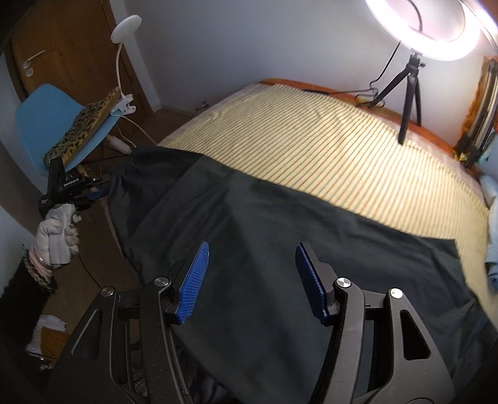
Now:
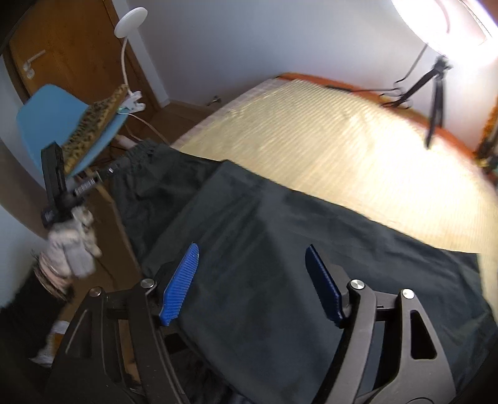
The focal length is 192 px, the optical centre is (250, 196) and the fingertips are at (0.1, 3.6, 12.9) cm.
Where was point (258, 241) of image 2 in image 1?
[225, 223]
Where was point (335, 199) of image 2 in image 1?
[300, 188]
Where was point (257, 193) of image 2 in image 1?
[227, 182]
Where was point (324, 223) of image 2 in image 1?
[287, 208]
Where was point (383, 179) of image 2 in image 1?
[351, 170]
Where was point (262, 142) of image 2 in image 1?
[237, 140]
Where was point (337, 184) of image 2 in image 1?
[304, 175]
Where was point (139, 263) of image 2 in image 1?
[121, 247]
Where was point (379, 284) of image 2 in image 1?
[344, 266]
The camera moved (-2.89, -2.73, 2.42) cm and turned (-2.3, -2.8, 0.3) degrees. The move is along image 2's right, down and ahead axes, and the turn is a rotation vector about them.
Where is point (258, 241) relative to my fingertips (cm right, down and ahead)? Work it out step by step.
Same point in image 1: (225, 223)
Lens distortion: small
Corrected for the turn = (225, 223) rotated by (2.3, 2.8, -0.3) degrees = (235, 215)
Disparity in y = 215 - 241 = -26 px
Pixels from centre = 215 - 196 = 19 px
Depth = (focal length × move down - pixels from centre × move ahead) / disparity = (192 × (-2.73) - 19 × 2.42) / (-26) = (-524.16 - 45.98) / (-26) = -570.14 / (-26) = 21.9 cm
Right of the camera = (x - centre x) × depth / focal length = (258 - 250) × 21.9 / 192 = 0.9 cm
Down from the camera = (y - centre y) × depth / focal length = (241 - 196) × 21.9 / 192 = 5.1 cm
Offset = (right, down, depth) - fingertips = (0.9, 5.1, 21.9) - (0.1, 3.6, 12.9) = (0.8, 1.5, 9.0) cm
If I closed now, would that point be between the fingertips? no
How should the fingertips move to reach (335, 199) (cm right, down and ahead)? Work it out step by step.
Same point in image 1: (300, 188)
Lens distortion: too large to triangulate
Depth by eye ≈ 23.7 cm
Right of the camera ≈ 11.3 cm
Down from the camera ≈ 0.4 cm
Offset = (right, down, depth) - fingertips = (11.3, 0.4, 23.7) - (0.1, 3.6, 12.9) = (11.2, -3.2, 10.8) cm
If I closed now, would that point be between the fingertips? no
